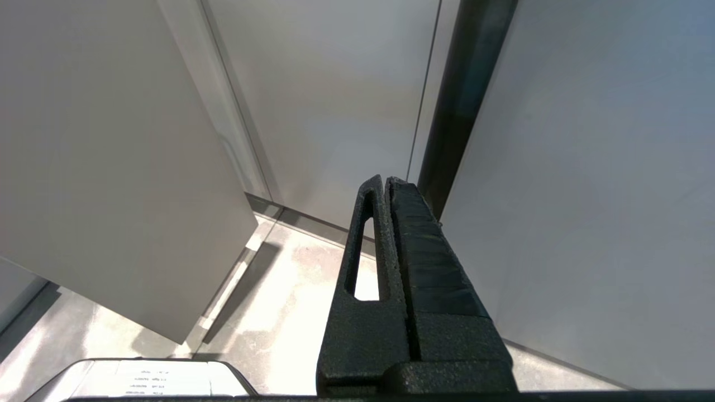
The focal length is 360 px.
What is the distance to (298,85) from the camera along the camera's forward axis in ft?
1.659

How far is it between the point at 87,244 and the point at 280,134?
12.51 inches

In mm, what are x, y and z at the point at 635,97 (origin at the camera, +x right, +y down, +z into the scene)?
(210, -78, 269)

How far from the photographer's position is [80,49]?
34.7cm

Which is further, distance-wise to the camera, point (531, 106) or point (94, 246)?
point (94, 246)

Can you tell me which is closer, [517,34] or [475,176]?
[517,34]

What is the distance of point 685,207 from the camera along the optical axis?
320mm

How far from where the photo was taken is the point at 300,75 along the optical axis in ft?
1.609

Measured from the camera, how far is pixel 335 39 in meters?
0.418

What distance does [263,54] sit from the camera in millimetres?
486

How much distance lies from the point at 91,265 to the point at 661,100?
1.972ft

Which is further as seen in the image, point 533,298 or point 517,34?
point 533,298

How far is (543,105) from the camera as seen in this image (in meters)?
0.305

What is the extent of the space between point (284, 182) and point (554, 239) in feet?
1.690

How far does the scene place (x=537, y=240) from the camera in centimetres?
43.9

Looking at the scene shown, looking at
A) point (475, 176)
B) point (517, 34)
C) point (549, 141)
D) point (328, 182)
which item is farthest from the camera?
point (328, 182)

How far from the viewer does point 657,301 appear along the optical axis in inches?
16.89

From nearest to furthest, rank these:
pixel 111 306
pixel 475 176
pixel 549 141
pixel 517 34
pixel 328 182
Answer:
pixel 517 34 < pixel 549 141 < pixel 475 176 < pixel 111 306 < pixel 328 182

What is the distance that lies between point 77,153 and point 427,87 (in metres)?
0.392

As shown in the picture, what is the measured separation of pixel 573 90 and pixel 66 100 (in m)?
0.463

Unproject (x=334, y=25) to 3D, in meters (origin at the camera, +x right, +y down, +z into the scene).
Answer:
(-0.027, -0.198, 0.405)

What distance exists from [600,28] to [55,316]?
1.100 m

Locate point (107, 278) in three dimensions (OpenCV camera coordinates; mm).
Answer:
(-330, 102, 472)
